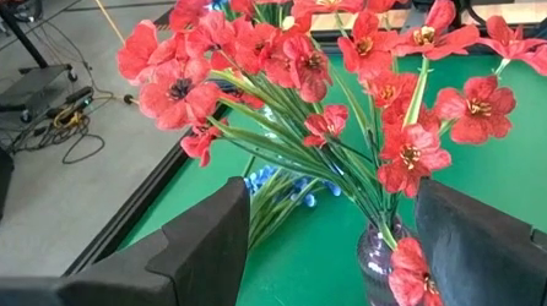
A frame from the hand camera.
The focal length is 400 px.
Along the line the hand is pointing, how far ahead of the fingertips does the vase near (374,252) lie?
Approximately 18.5 cm.
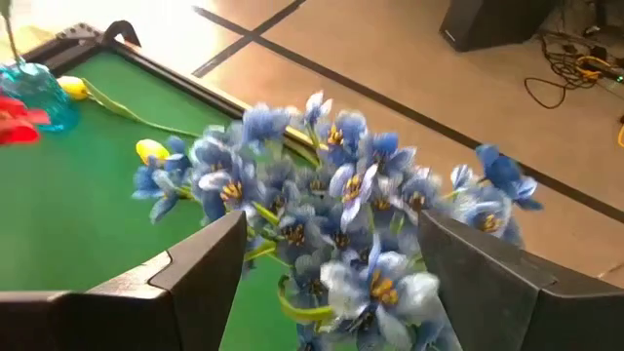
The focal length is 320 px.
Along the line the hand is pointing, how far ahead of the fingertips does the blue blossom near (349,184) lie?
Approximately 4.0 cm.
